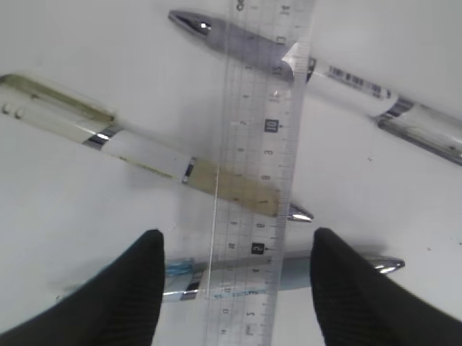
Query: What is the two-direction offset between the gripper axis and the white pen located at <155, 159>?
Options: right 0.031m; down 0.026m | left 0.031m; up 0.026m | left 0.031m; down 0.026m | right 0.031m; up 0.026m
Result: left 0.031m; up 0.026m
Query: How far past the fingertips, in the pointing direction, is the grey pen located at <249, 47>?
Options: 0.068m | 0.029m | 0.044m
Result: 0.029m
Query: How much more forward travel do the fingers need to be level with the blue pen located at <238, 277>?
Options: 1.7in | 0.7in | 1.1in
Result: 0.7in
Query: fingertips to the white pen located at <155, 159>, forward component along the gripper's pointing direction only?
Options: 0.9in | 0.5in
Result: 0.9in
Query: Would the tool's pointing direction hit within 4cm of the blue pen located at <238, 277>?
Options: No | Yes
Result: Yes
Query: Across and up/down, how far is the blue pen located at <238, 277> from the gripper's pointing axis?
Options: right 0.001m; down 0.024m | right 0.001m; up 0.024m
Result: right 0.001m; down 0.024m
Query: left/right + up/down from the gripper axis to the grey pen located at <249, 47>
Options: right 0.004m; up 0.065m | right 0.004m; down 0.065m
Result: right 0.004m; up 0.065m
